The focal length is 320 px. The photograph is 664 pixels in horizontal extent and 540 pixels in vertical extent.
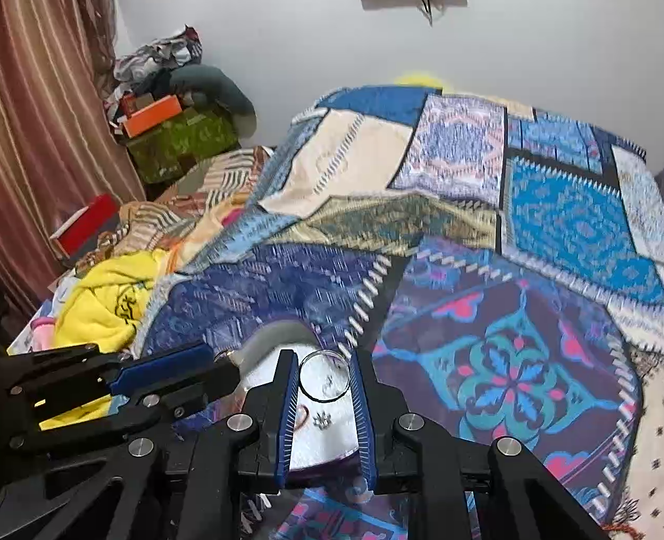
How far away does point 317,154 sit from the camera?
0.52m

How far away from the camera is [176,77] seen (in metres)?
1.18

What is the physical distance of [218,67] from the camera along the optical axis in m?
1.39

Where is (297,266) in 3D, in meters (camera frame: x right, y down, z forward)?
(-0.028, -0.003, 0.264)

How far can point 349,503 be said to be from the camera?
0.14 metres

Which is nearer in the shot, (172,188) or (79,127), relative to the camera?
(172,188)

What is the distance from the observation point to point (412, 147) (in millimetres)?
519

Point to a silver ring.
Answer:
[324,375]

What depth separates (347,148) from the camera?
0.53 meters

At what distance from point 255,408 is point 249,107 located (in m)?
1.70

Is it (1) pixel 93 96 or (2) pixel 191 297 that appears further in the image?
(1) pixel 93 96

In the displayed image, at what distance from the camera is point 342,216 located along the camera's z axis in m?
0.37

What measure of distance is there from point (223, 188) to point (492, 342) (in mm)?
927

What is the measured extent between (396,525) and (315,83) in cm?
154.0

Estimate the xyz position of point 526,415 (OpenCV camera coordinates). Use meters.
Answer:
(0.112, 0.081, 0.145)

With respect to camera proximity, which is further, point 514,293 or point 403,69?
point 403,69

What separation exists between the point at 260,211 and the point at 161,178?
1.37 meters

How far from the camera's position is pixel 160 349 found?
0.25m
